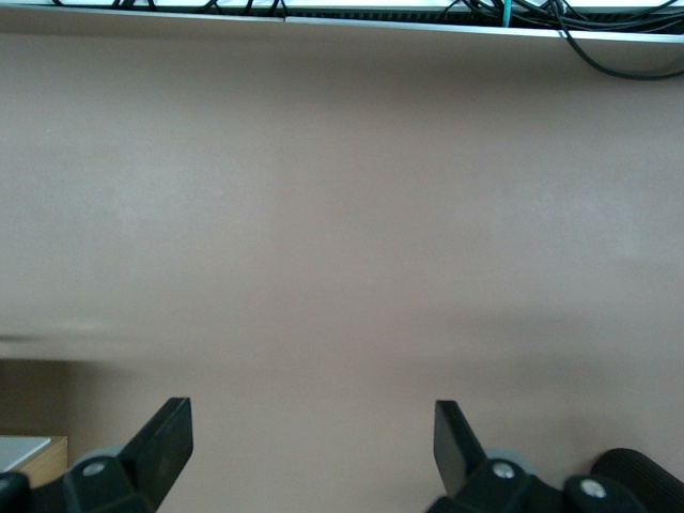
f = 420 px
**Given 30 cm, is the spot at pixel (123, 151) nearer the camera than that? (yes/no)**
No

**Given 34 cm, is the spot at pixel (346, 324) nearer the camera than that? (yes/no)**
No

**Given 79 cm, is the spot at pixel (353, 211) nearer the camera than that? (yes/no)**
Yes

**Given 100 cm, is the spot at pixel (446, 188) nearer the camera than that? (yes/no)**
Yes

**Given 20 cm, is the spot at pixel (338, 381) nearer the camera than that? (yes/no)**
No

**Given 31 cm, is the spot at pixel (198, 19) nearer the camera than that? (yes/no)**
No

